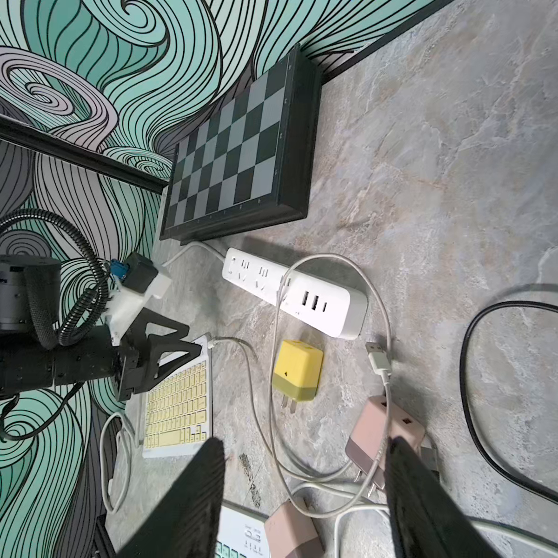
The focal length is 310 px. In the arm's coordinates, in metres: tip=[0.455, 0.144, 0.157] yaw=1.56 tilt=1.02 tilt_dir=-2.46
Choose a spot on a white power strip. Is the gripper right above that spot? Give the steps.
White power strip: pixel (328, 305)
Spot straight below the gripper: (477, 408)
Error right in the picture ≈ -0.102 m
Error up in the picture ≈ 0.071 m
Picture right, in the arm's axes = (cos(yaw), sin(yaw)) = (cos(1.56), sin(1.56)) = (0.011, 1.000)
Picture up, in the arm's axes = (-sin(yaw), cos(yaw)) = (-1.000, 0.011)
Move = error right × picture right + error up × picture up = -0.102 × (0.011, 1.000) + 0.071 × (-1.000, 0.011) = (-0.072, -0.101) m
Goal = tip + move = (0.455, 0.144) + (-0.072, -0.101) = (0.383, 0.043) m
Distance to move = √((-0.072)² + (-0.101)²) = 0.124 m
Lined up (within 0.02 m)? 0.124 ≥ 0.02, so no
